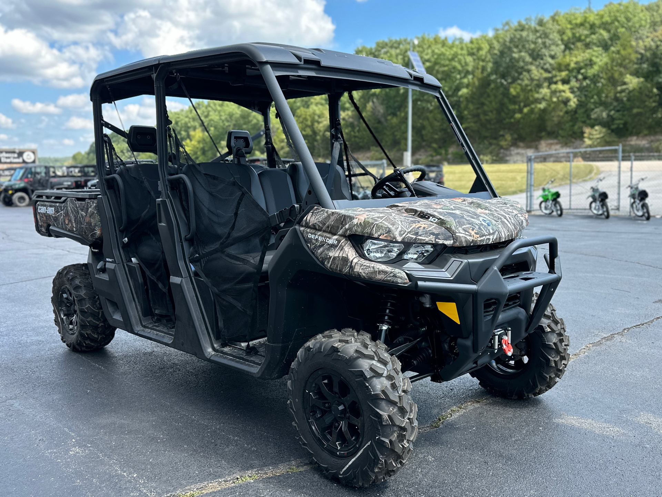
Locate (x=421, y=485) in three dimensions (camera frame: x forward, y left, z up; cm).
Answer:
(309, -46, -121)

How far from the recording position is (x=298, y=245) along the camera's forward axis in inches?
126

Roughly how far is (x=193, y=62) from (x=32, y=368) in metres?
3.00

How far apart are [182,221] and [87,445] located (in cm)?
150

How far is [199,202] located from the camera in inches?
156

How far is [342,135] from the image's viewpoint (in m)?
4.75

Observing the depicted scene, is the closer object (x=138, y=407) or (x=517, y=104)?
(x=138, y=407)

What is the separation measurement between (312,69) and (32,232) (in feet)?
49.9

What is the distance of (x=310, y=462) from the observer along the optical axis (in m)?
3.34

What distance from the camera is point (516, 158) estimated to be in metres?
79.1

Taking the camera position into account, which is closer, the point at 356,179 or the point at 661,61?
the point at 356,179

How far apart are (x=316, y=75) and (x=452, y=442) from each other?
2.31 m

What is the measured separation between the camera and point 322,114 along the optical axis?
4785 mm

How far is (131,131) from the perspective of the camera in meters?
4.57

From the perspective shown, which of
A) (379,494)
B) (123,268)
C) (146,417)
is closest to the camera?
(379,494)

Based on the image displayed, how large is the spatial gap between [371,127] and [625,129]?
69987mm

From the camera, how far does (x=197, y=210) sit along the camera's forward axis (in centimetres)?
397

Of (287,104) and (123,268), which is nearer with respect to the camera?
(287,104)

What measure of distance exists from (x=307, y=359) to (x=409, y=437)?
644 millimetres

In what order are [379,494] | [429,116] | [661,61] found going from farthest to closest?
1. [429,116]
2. [661,61]
3. [379,494]

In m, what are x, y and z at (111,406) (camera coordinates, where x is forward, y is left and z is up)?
(4.18, 1.52, -1.09)

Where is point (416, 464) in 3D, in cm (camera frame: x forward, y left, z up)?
(333, -47, -119)

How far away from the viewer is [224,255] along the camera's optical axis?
3861mm
